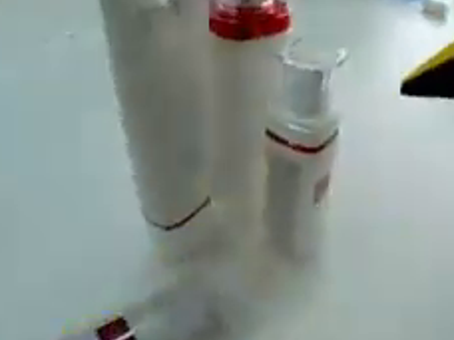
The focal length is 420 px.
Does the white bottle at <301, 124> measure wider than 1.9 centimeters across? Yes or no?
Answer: yes
